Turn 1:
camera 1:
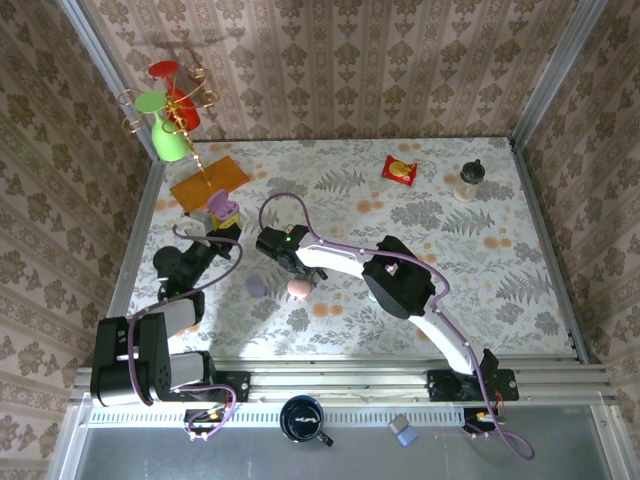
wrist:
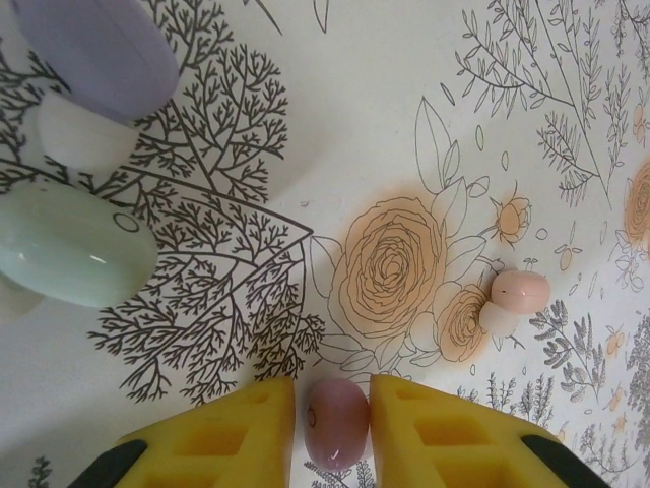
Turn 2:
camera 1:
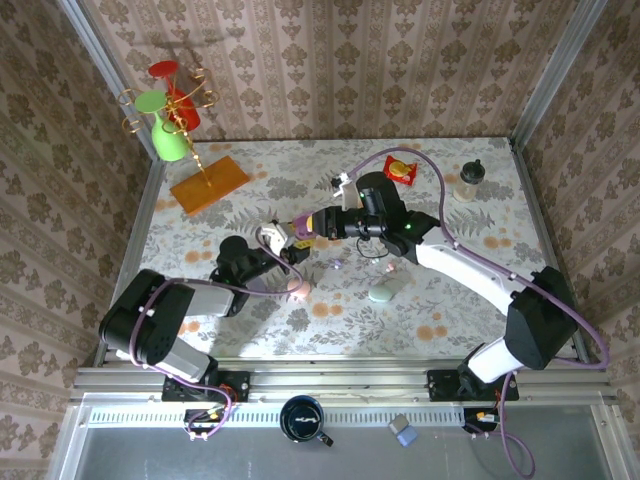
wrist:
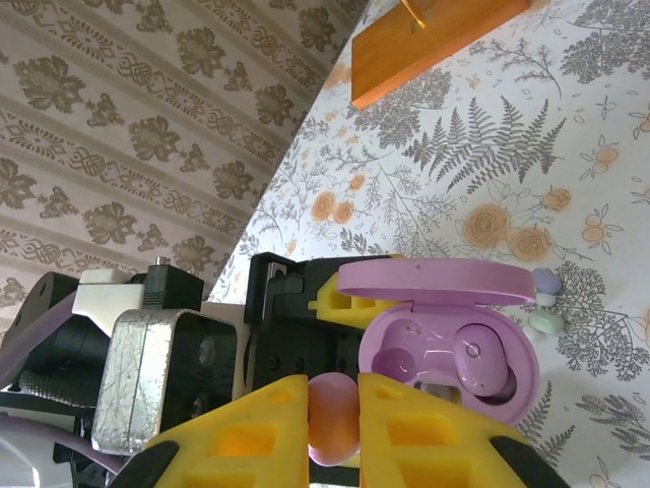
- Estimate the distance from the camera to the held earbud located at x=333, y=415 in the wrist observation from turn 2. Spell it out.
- three inches
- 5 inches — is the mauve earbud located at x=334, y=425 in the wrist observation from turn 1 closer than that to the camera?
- yes
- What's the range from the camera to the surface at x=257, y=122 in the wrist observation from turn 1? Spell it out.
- three inches
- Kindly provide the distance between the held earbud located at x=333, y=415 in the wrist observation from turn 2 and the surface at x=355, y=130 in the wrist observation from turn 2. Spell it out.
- eighteen inches
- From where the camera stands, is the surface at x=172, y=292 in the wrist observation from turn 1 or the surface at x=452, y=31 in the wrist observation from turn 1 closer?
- the surface at x=172, y=292 in the wrist observation from turn 1
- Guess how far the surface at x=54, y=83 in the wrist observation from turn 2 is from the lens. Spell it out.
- nineteen inches
